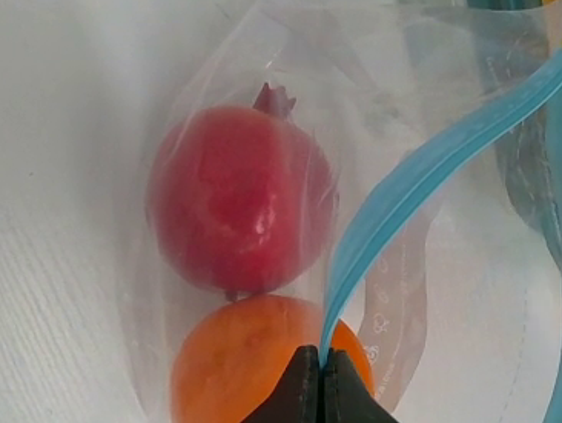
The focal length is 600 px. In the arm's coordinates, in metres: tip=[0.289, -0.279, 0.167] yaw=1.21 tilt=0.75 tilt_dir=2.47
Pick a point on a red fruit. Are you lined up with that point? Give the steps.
Red fruit: pixel (238, 199)
Where the gripper would land if it went straight down: (273, 310)
Error right in the image ≈ -0.011 m
Error up in the image ≈ 0.040 m
Image right, in the arm's axes = (cos(yaw), sin(yaw)) = (cos(1.21), sin(1.21)) = (0.353, 0.936)
Image up, in the arm's axes = (-sin(yaw), cos(yaw)) = (-0.936, 0.353)
Move = error right × image right + error up × image up = -0.011 × (0.353, 0.936) + 0.040 × (-0.936, 0.353) = (-0.041, 0.004) m
Goal = tip + move = (0.289, -0.279) + (-0.041, 0.004) = (0.248, -0.275) m
Length of the move = √((-0.041)² + 0.004²) = 0.041 m
Lined up (within 0.02 m)? 0.041 ≥ 0.02, so no
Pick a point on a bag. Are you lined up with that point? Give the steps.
Bag: pixel (485, 297)
Where the gripper would land if it went straight down: (273, 310)
Error right in the image ≈ 0.136 m
Error up in the image ≈ -0.014 m (as if seen from straight overhead; perspective puts the point's pixel above the landing spot)
Image right, in the arm's axes = (cos(yaw), sin(yaw)) = (cos(1.21), sin(1.21)) = (0.353, 0.936)
Image up, in the arm's axes = (-sin(yaw), cos(yaw)) = (-0.936, 0.353)
Move = error right × image right + error up × image up = 0.136 × (0.353, 0.936) + (-0.014) × (-0.936, 0.353) = (0.061, 0.122) m
Goal = tip + move = (0.289, -0.279) + (0.061, 0.122) = (0.350, -0.157) m
Length of the move = √(0.061² + 0.122²) = 0.136 m
Lined up (within 0.02 m)? 0.136 ≥ 0.02, so no
